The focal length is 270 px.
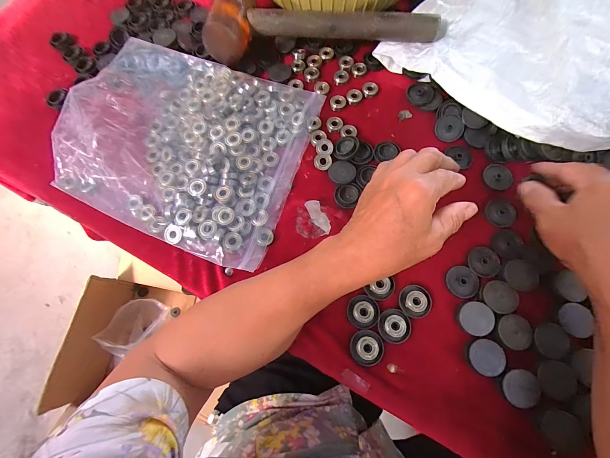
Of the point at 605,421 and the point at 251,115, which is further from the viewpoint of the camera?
the point at 251,115

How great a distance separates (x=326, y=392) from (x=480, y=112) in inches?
16.45

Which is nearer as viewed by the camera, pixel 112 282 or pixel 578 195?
pixel 578 195

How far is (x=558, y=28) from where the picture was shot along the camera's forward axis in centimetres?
27.6

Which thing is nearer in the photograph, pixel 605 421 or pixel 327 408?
pixel 605 421

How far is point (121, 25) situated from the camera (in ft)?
1.339

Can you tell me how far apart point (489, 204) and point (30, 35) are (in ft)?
2.382

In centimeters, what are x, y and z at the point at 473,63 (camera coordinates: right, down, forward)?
(20.1, -19.8, 32.5)

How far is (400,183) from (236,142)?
214 mm

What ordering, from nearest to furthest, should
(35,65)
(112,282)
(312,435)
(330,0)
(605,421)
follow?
(605,421), (312,435), (330,0), (35,65), (112,282)

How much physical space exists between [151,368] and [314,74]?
39.9cm

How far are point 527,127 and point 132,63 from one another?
49.2 cm

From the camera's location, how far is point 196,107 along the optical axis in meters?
0.357

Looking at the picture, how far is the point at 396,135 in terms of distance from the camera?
0.359m

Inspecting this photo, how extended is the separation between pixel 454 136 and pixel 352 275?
252 millimetres

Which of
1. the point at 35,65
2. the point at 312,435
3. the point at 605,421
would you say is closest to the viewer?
the point at 605,421

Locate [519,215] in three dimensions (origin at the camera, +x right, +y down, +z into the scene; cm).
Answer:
(24.7, -1.5, 31.3)

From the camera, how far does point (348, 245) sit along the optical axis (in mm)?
226

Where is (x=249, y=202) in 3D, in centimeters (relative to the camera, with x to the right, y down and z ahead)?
(-6.5, -3.1, 32.0)

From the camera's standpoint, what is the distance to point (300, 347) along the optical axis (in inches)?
11.39

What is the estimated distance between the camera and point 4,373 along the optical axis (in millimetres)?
913

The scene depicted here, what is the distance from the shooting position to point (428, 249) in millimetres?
219

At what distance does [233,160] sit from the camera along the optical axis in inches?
13.19
